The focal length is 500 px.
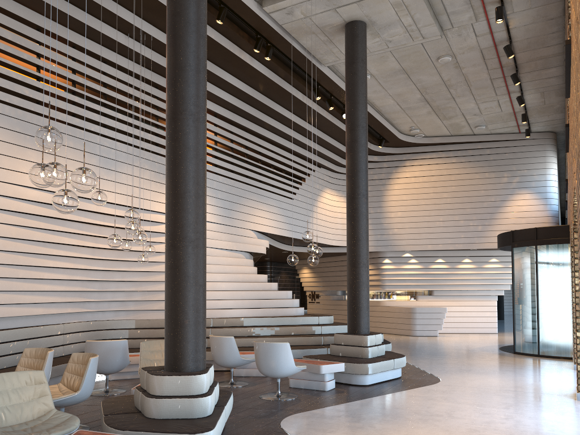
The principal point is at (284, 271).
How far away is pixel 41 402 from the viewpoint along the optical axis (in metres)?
4.17

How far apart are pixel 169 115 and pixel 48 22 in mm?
4232

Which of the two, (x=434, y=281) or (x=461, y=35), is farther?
(x=434, y=281)

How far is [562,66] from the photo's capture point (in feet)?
34.6

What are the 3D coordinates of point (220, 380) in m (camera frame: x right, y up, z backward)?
(-1.03, -1.75, -7.99)

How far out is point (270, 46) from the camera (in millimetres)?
9211

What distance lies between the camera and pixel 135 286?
9222 millimetres

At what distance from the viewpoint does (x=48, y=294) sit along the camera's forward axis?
25.2 feet

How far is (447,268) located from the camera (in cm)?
1660

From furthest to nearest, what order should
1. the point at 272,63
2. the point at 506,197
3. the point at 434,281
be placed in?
the point at 434,281, the point at 506,197, the point at 272,63

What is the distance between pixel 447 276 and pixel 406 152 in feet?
14.0

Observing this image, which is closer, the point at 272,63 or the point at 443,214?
the point at 272,63

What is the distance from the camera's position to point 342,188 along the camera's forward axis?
53.2 ft

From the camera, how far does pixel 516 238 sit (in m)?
11.2

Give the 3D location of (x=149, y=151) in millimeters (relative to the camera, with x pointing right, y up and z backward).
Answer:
(-2438, 2178, -9061)

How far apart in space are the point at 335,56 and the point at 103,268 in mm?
5953

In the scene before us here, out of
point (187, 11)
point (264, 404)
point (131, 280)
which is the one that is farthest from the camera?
point (131, 280)

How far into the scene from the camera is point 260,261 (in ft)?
70.9

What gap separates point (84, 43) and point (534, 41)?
8090mm

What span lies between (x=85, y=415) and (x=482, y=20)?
29.1 ft

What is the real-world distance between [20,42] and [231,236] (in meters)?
5.42

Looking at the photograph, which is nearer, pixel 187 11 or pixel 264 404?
pixel 187 11

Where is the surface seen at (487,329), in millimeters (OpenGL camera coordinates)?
(6773, -1922, -16600)
